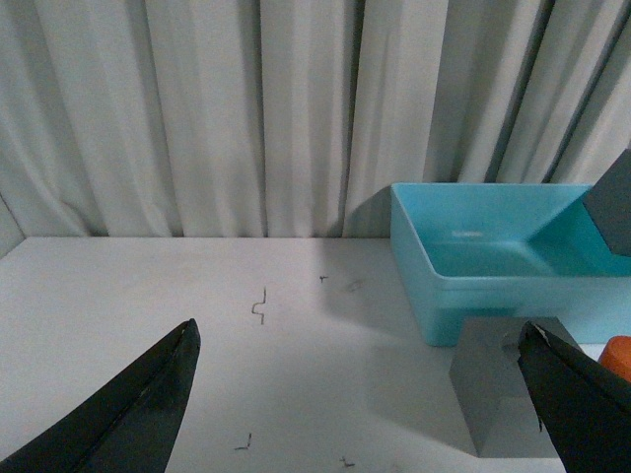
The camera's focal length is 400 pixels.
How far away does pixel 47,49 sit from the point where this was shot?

475 millimetres

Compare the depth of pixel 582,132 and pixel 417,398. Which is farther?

pixel 582,132

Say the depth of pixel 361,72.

484 millimetres

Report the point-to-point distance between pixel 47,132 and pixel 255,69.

300 millimetres

